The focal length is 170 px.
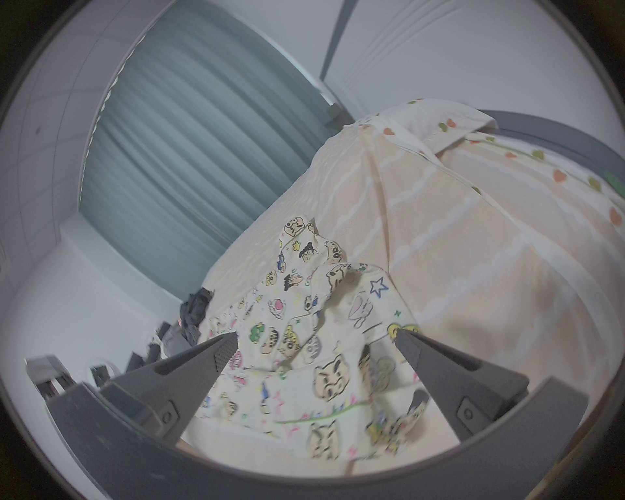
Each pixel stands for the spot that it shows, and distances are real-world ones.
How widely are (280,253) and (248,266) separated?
0.319m

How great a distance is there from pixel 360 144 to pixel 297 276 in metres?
0.314

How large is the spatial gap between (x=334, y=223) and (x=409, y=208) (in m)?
0.146

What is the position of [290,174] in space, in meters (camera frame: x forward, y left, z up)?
(1.517, 0.202, 0.718)

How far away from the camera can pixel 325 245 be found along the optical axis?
30.1 cm

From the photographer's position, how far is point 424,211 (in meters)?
0.199

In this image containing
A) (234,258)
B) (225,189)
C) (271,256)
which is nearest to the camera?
(271,256)

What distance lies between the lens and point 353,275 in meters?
0.228

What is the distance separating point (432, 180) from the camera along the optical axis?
0.199 meters

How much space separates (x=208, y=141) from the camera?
1.238m

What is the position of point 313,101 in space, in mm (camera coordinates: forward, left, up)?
(1186, -16, 1298)

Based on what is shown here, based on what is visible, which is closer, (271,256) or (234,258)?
(271,256)

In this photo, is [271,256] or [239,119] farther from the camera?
[239,119]

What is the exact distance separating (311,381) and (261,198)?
167.4cm

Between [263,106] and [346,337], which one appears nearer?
[346,337]

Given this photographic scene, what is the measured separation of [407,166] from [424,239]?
0.438 feet

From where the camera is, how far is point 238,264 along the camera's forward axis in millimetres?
846

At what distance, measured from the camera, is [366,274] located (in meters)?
0.218

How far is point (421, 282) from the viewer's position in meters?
0.163

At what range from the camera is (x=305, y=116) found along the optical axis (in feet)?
4.107

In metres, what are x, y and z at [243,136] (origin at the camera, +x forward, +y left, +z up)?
(1.276, 0.617, 1.013)

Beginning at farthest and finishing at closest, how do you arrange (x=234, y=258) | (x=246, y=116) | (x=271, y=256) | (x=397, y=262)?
(x=246, y=116) → (x=234, y=258) → (x=271, y=256) → (x=397, y=262)

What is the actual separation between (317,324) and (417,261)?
0.152m
